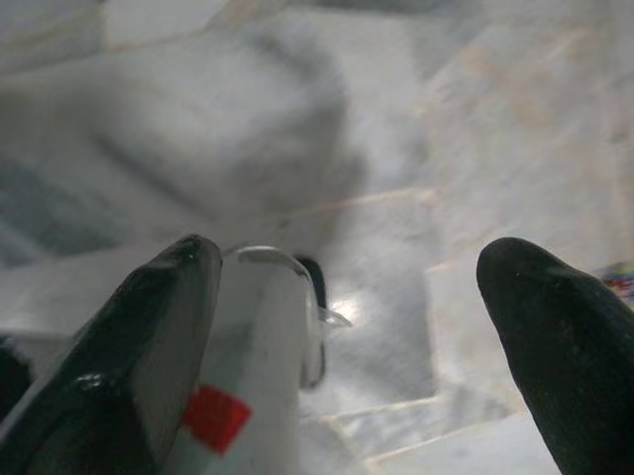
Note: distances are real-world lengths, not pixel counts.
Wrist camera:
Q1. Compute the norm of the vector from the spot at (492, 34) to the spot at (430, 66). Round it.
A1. 11 centimeters

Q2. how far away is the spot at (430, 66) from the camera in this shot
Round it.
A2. 62 centimeters

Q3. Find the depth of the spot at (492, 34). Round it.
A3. 61 centimeters

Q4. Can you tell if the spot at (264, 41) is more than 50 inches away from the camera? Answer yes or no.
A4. No

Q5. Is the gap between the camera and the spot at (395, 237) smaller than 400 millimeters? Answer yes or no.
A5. No

